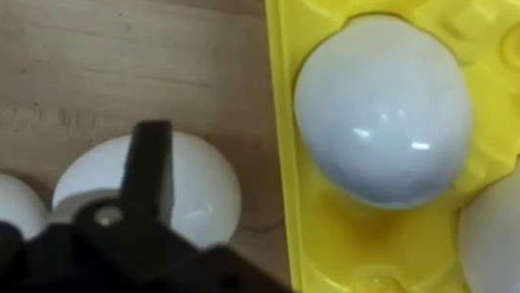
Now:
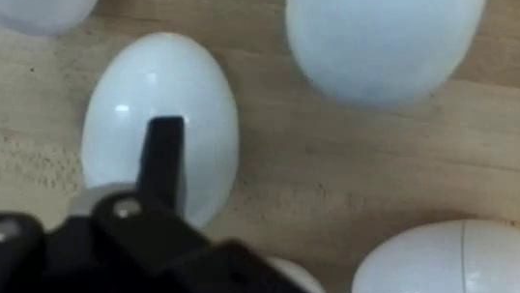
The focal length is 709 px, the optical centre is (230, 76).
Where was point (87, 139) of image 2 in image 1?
out of view
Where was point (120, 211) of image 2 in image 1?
on the gripper
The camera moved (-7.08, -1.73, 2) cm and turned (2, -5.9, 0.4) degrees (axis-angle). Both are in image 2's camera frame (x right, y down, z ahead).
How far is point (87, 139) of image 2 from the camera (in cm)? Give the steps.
Match in image 1: out of view, so can't triangulate
Estimated depth ~ 19.8 cm
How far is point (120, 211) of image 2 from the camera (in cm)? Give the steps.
Match in image 1: it moves with the camera, so can't triangulate
Estimated depth ~ 11.5 cm
